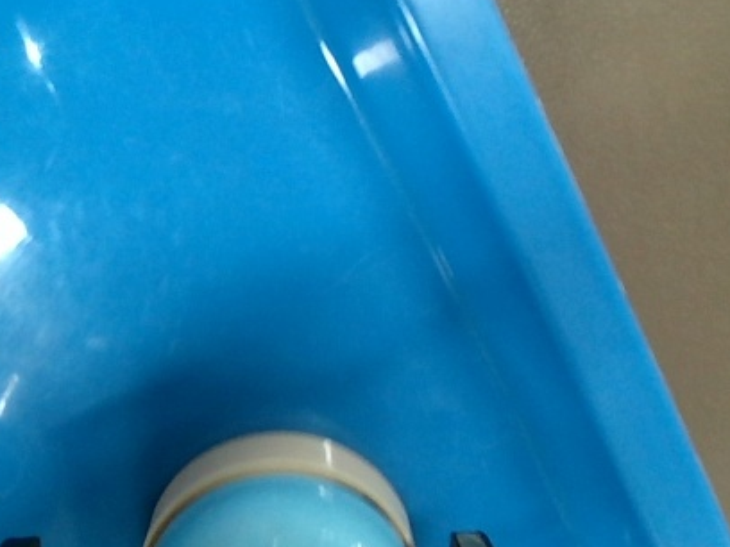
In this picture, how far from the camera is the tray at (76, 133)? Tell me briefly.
Looks like 0.139 m.
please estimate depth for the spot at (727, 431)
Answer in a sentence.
It's 0.170 m away.
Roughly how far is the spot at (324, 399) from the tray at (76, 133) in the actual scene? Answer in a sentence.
The distance is about 0.078 m.
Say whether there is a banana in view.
No, there is no banana in view.
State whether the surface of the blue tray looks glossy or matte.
Glossy
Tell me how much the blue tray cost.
Can't tell from the photo
